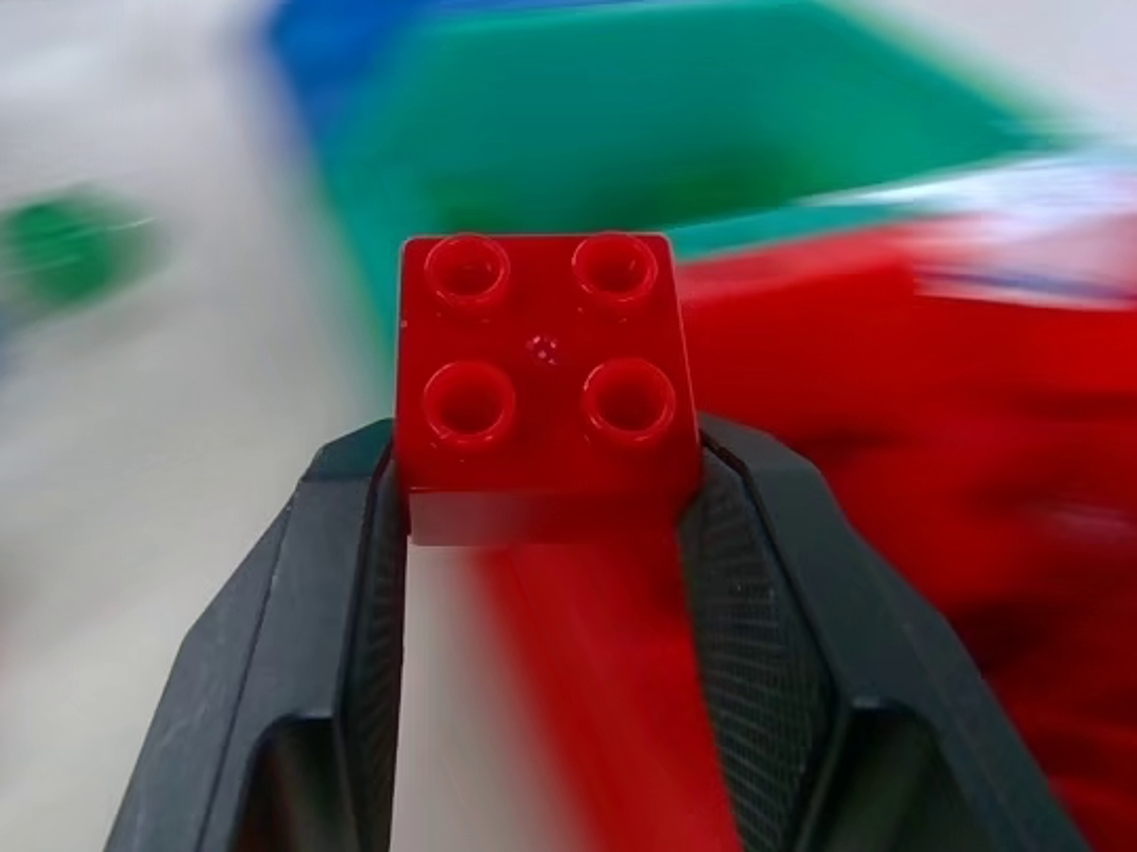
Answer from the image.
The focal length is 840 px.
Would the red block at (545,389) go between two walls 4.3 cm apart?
Yep
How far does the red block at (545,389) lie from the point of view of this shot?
8.9 cm
